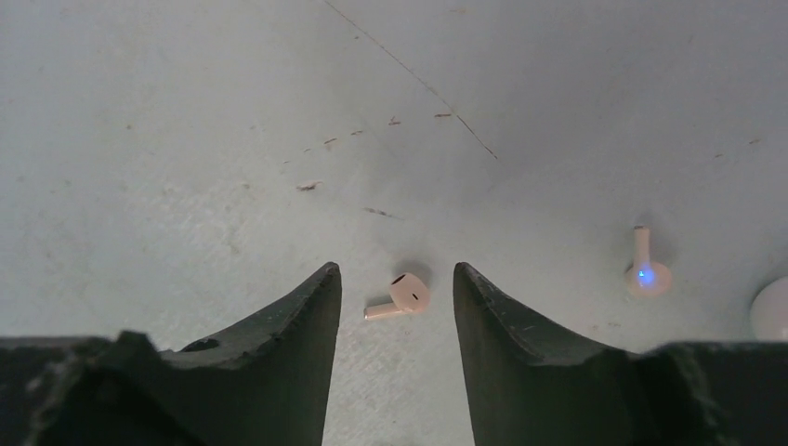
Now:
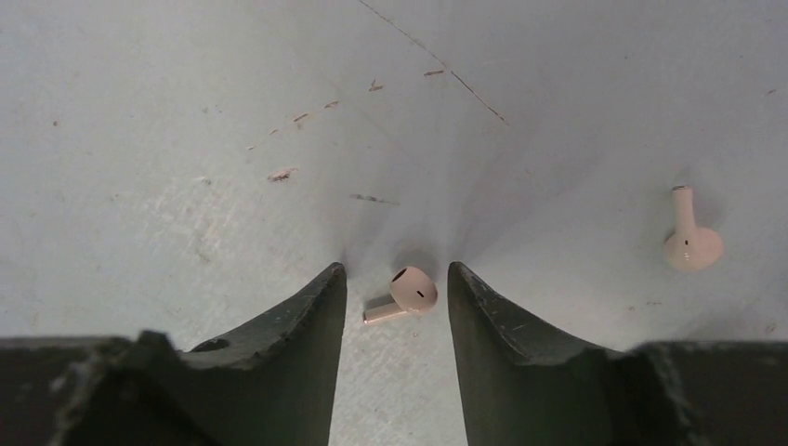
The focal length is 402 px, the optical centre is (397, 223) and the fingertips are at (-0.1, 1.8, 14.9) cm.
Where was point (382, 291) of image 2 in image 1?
[383, 292]
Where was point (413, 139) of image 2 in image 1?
[421, 167]
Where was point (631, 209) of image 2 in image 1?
[598, 242]
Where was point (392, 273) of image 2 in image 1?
[392, 277]
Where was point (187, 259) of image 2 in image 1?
[220, 249]
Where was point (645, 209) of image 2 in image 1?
[609, 243]
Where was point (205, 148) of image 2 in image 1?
[248, 158]
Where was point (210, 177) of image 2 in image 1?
[249, 183]
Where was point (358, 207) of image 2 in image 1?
[369, 219]
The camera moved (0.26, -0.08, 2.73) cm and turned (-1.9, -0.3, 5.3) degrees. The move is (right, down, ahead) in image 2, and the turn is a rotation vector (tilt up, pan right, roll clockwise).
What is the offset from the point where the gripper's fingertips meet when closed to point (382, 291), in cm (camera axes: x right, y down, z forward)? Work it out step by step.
In image 1: (383, 292)
Lens distortion: small
Corrected for the turn = (383, 292) rotated by (1.9, 0.3, -5.3) degrees = (391, 279)
Parallax in y = 279 - 291 = -12 px
Pixels from centre = 279 - 223 = 56 px
Depth = (focal length × move down - pixels from centre × move ahead) / parallax = (402 × (-0.08) - 56 × 2.73) / (-12) = (-32.16 - 152.88) / (-12) = -185.04 / (-12) = 15.4 cm
Right of the camera = (x - centre x) × depth / focal length = (382 - 397) × 15.4 / 402 = -0.6 cm
Down from the camera = (y - centre y) × depth / focal length = (291 - 223) × 15.4 / 402 = 2.6 cm
Offset = (right, down, depth) - fingertips = (-0.6, 2.6, 15.4) - (-0.1, 1.8, 14.9) = (-0.5, 0.8, 0.5) cm
Between the fingers? yes
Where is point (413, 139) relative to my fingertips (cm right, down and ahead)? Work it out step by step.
In image 1: (421, 167)
Lens distortion: small
Corrected for the turn = (421, 167) rotated by (1.9, 0.3, -5.3) degrees = (417, 151)
Parallax in y = 151 - 139 = 12 px
Pixels from centre = 151 - 223 = -72 px
Depth = (focal length × move down - pixels from centre × move ahead) / parallax = (402 × (-0.08) - (-72) × 2.73) / 12 = (-32.16 - (-196.56)) / 12 = 164.4 / 12 = 13.7 cm
Right of the camera = (x - centre x) × depth / focal length = (413 - 397) × 13.7 / 402 = 0.5 cm
Down from the camera = (y - centre y) × depth / focal length = (139 - 223) × 13.7 / 402 = -2.9 cm
Offset = (right, down, depth) - fingertips = (0.5, -2.9, 13.7) - (-0.1, 1.8, 14.9) = (0.6, -4.7, -1.2) cm
Between the fingers? no
